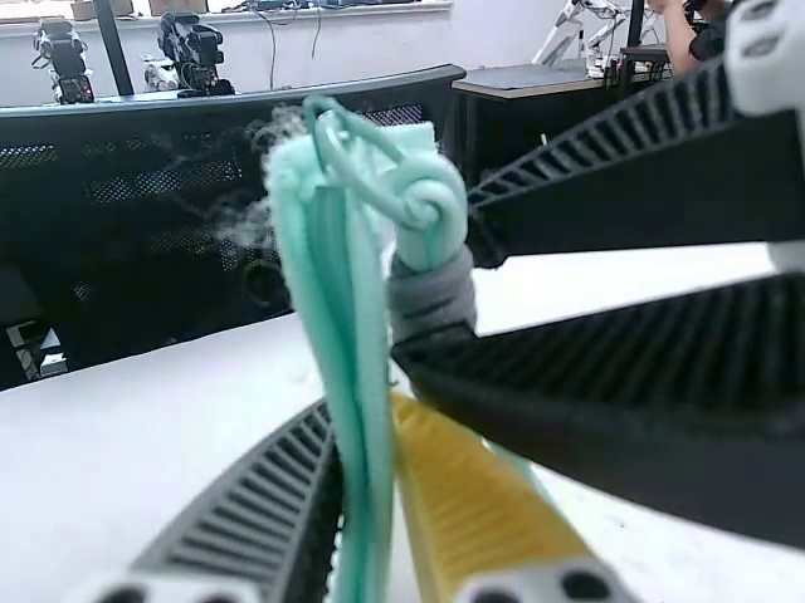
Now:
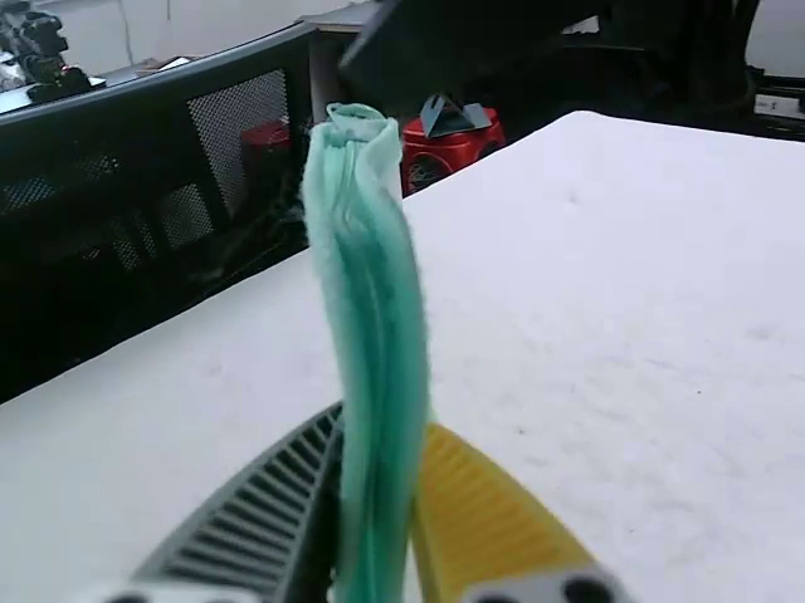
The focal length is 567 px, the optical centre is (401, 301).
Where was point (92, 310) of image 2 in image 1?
[185, 303]
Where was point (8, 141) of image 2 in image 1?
[148, 127]
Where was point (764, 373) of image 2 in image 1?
out of view
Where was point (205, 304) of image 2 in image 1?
[292, 317]
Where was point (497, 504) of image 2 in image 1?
on the gripper
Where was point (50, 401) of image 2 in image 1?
[127, 380]
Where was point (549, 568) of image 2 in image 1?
on the gripper
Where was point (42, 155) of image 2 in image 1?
[175, 146]
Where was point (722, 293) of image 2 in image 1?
out of view
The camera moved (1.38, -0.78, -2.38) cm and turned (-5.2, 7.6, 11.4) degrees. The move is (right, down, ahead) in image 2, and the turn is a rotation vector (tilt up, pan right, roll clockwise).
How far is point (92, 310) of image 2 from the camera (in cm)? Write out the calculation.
Match in image 1: (185, 303)
Lens distortion: small
Without the rotation = (185, 303) rotated by (5.2, -7.6, -11.4) degrees = (94, 303)
Shift in y = 303 - 310 = -7 px, too small to triangulate
Estimated depth ≈ 61.4 cm
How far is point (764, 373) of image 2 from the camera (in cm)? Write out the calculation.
Match in image 1: out of view, so can't triangulate
Estimated depth ≈ 33.2 cm
